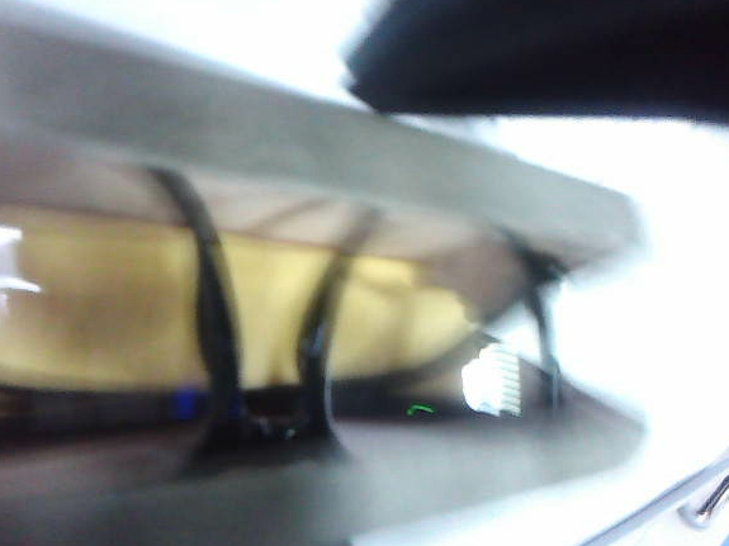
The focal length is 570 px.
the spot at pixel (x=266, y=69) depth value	145 mm
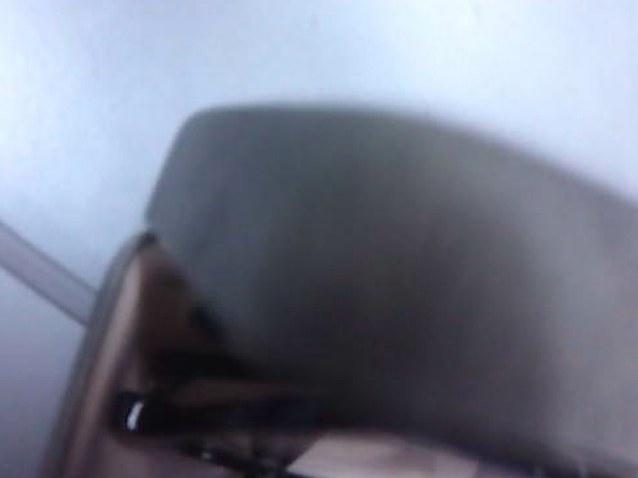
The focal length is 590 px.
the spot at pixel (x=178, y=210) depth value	108 mm
